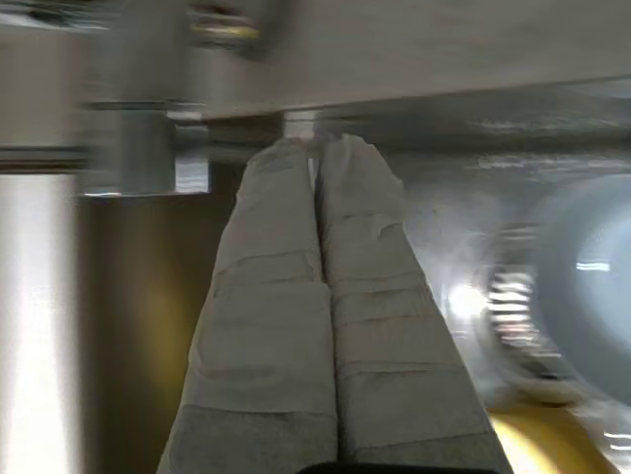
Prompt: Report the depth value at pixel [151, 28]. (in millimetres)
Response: 204 millimetres

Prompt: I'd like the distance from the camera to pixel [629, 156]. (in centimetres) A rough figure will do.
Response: 34 centimetres

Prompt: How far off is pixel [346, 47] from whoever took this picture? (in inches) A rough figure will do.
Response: 9 inches

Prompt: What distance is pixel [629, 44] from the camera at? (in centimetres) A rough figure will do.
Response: 16 centimetres

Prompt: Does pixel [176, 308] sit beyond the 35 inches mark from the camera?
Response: No

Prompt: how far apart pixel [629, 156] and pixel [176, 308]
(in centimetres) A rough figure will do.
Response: 35 centimetres

